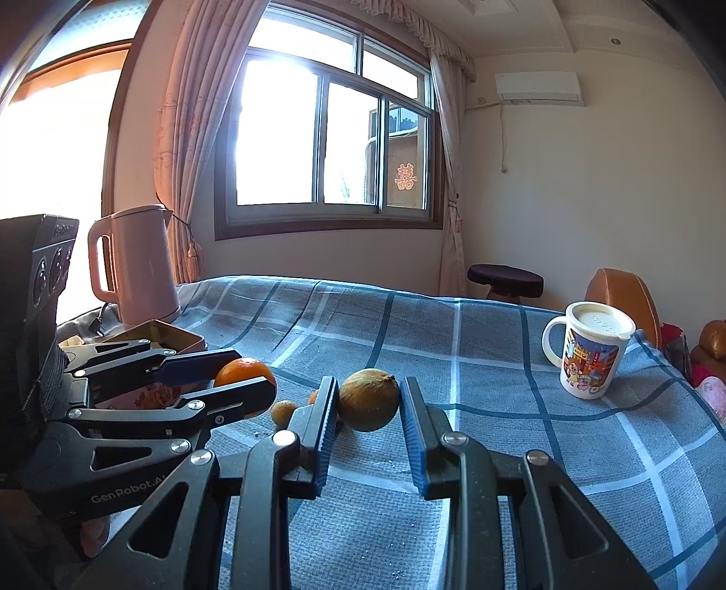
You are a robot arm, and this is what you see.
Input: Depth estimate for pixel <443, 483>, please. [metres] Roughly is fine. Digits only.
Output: 0.06
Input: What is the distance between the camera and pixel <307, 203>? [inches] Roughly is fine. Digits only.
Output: 57
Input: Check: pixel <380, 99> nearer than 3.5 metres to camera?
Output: yes
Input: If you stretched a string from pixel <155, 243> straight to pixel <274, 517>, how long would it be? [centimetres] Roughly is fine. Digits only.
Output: 54
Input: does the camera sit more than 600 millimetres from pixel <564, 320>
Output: no
